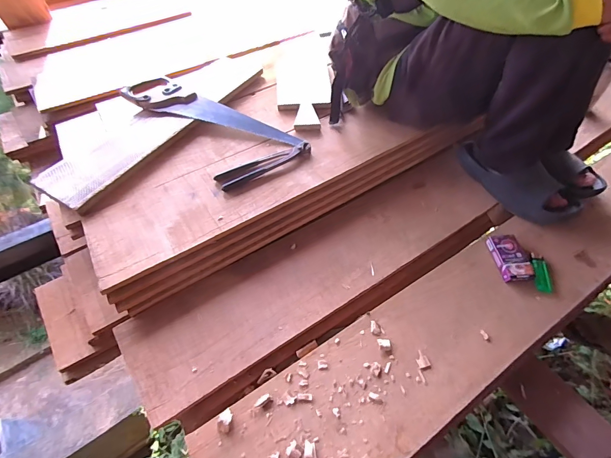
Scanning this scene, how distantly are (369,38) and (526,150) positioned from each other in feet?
1.29

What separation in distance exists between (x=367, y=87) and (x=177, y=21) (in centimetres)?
59.8

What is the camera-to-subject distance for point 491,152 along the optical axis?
76.4 centimetres

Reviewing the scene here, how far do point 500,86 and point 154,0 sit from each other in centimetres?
93.8

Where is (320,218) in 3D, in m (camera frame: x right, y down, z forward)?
(0.031, -0.022, 0.754)

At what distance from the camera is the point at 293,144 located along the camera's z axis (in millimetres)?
804

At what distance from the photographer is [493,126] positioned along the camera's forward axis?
0.73m

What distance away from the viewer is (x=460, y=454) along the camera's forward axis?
132.5 centimetres

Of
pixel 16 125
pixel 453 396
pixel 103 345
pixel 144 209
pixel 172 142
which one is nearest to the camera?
pixel 453 396

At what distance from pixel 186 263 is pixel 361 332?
326 millimetres

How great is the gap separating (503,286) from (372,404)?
32.6 cm

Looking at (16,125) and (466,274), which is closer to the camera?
(466,274)

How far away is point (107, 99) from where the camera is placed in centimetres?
91.3

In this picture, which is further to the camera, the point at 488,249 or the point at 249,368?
the point at 488,249

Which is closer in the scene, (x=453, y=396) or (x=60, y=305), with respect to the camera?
(x=453, y=396)

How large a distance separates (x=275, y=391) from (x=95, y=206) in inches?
18.66

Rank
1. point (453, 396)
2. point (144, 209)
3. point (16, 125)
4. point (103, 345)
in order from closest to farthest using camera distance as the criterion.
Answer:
point (453, 396)
point (103, 345)
point (144, 209)
point (16, 125)

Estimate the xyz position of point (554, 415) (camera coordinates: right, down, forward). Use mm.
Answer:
(398, 298, 577)

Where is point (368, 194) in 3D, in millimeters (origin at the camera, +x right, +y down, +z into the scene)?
(141, -77, 793)

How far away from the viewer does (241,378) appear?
569 millimetres

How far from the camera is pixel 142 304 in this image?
0.61m

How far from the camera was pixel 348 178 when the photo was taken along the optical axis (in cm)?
76.9

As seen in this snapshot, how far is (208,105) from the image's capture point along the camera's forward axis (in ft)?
2.79
